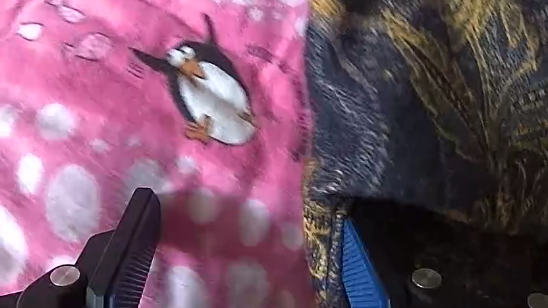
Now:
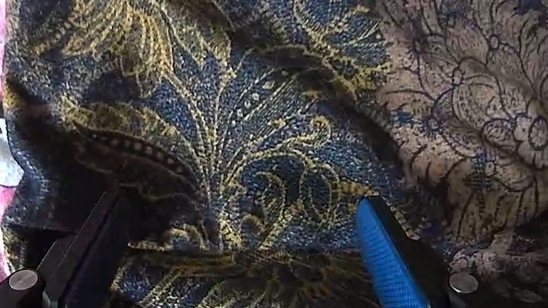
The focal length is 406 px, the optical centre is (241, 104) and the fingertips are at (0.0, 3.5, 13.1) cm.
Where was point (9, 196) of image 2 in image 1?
[227, 154]
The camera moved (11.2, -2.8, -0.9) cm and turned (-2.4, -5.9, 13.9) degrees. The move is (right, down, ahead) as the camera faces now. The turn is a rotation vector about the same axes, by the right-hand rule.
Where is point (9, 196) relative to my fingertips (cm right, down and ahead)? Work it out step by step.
In image 1: (227, 154)
Lens distortion: too large to triangulate
Estimated depth ≈ 15.1 cm
Right of the camera ≈ -10.0 cm
Down from the camera ≈ 4.0 cm
From the fingertips = (right, down, depth) − fingertips = (-10.0, 4.0, 15.1) − (0.0, 3.5, 13.1) = (-10.0, 0.5, 2.0) cm
Between the fingers? no
